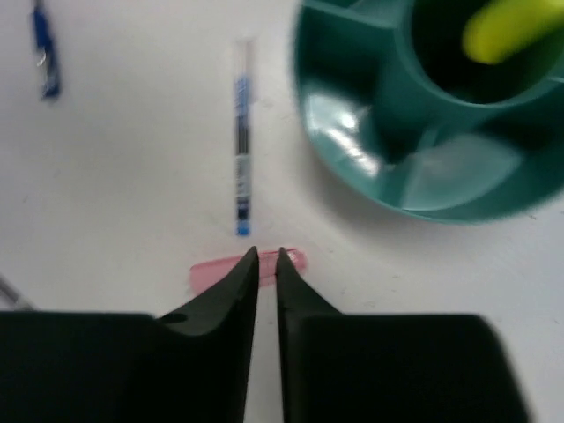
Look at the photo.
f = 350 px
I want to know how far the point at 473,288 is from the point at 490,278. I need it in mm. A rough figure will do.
13 mm
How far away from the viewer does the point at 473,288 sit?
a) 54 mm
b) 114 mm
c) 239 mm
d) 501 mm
c) 239 mm
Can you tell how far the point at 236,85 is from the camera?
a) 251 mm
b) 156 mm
a) 251 mm
